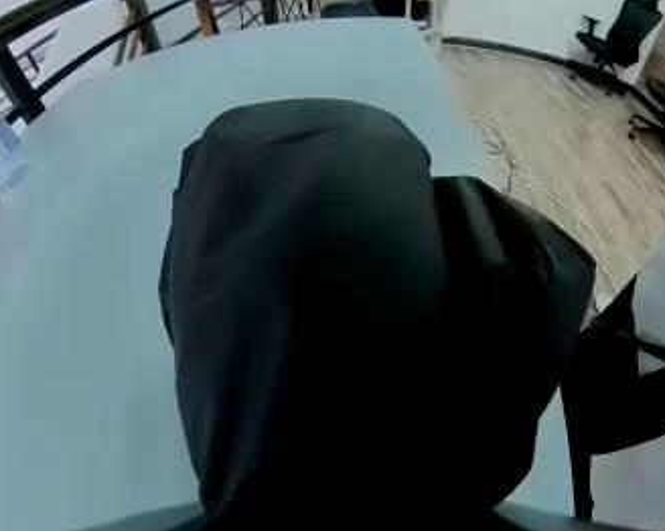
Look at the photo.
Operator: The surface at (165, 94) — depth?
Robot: The surface at (165, 94) has a depth from the camera of 38.3 cm.
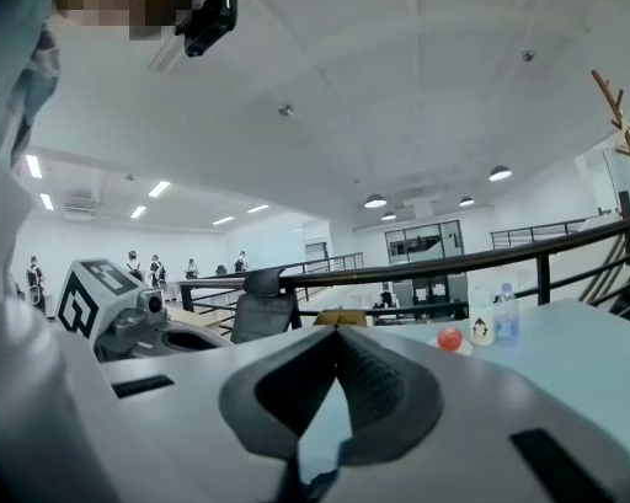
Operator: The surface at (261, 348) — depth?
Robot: The surface at (261, 348) has a depth from the camera of 7.8 cm.
